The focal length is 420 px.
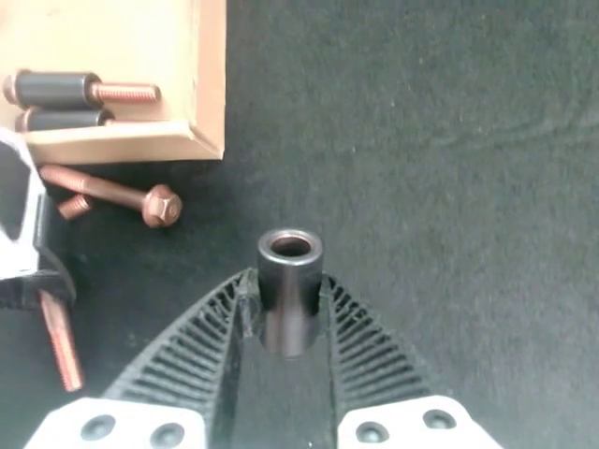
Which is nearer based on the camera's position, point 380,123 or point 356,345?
point 356,345

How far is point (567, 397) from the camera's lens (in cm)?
17.8

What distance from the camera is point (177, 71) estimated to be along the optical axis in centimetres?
21.8

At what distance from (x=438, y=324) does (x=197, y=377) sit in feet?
0.43

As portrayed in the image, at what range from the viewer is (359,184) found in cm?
20.3

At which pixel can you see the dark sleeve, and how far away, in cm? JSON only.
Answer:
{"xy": [291, 303], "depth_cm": 12.5}

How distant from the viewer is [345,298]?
11.9 cm

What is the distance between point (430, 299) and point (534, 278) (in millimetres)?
46

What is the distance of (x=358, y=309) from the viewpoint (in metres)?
0.11

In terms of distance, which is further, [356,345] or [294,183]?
[294,183]

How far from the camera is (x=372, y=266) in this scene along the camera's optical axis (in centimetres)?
19.7

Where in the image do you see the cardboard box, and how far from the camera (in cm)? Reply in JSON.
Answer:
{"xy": [113, 142], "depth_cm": 17.7}

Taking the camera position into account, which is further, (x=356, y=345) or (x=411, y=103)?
(x=411, y=103)

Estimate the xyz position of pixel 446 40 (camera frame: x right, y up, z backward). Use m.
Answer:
(0.067, 0.089, -0.206)

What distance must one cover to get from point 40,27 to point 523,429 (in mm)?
314

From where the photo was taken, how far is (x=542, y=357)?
18.1cm

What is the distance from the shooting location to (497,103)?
19.8 centimetres

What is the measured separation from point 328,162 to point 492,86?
8.5 centimetres

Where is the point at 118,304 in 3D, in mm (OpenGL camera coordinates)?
(-96, -40, -212)
